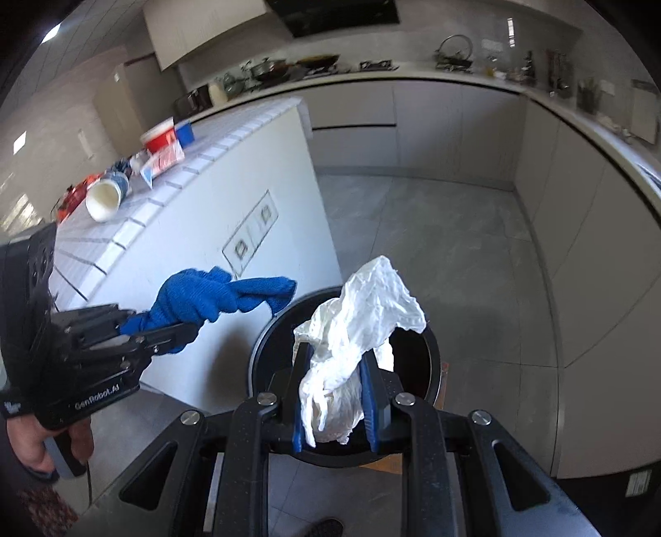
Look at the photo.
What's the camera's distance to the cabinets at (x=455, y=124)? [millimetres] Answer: About 1239 millimetres
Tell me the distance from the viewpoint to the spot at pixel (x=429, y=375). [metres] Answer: About 0.266 metres
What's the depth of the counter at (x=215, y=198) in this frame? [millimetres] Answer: About 366 millimetres
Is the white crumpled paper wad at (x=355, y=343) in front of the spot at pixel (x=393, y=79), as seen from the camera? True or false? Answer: True
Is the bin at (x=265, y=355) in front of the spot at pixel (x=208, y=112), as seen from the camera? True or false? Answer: True
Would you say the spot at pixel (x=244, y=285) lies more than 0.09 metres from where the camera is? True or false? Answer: True
